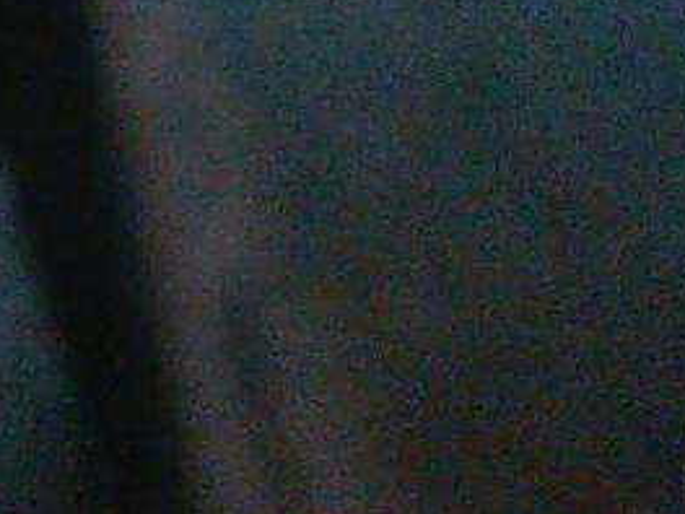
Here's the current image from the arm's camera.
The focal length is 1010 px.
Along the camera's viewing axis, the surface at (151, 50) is 24 cm out.
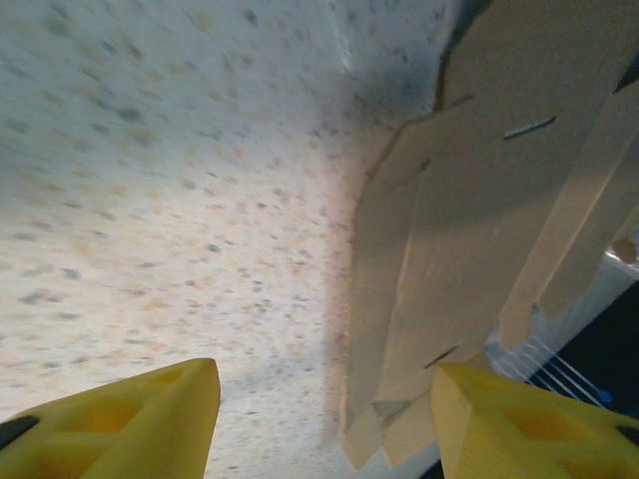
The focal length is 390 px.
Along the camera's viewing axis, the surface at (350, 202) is 14 cm out.
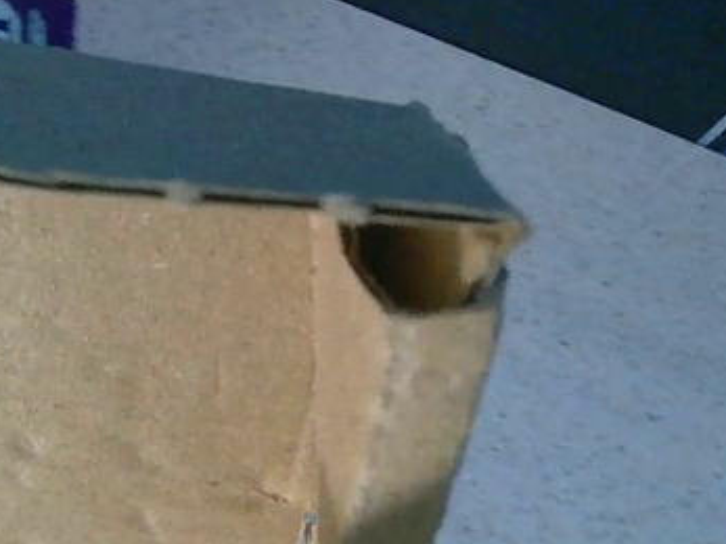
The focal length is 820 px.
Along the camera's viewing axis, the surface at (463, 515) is 37 cm out.
